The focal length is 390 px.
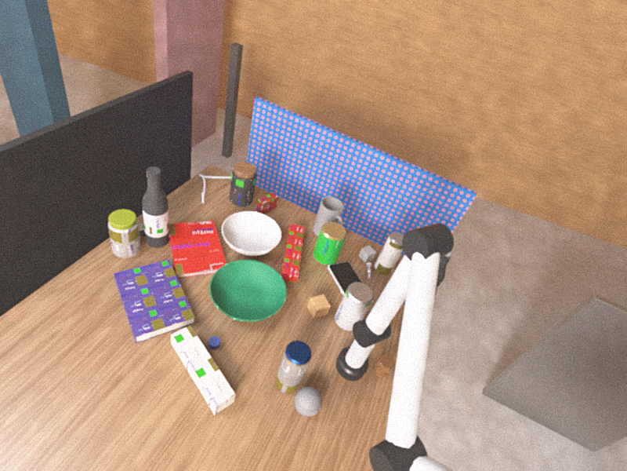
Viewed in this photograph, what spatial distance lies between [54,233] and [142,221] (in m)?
0.209

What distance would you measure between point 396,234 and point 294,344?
1.563ft

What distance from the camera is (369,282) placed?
1134 millimetres

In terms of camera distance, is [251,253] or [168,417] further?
[251,253]

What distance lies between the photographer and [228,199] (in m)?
1.253

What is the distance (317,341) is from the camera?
956mm

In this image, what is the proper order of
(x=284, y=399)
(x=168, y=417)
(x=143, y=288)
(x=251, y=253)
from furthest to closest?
(x=251, y=253) → (x=143, y=288) → (x=284, y=399) → (x=168, y=417)

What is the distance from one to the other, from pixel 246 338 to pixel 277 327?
82mm

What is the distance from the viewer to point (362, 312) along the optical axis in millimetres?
945

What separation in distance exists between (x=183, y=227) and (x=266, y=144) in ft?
1.996

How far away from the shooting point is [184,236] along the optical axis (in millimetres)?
1080

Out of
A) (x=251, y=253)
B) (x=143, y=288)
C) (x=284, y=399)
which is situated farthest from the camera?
(x=251, y=253)

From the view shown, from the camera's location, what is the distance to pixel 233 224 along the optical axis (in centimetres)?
114.6

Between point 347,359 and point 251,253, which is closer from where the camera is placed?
point 347,359

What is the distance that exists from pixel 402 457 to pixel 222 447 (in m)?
0.380

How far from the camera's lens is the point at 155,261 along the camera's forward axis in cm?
101.5

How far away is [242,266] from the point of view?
1030 millimetres

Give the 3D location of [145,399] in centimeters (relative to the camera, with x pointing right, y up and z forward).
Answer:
(-33.0, -32.3, 77.2)

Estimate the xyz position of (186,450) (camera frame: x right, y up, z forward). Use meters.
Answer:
(-0.234, -0.397, 0.726)

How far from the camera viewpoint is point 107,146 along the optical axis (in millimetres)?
1011

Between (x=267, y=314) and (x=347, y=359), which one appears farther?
(x=267, y=314)

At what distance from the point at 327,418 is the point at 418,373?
34.7cm

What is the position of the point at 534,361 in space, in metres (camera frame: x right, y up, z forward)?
(0.992, -0.563, 1.758)
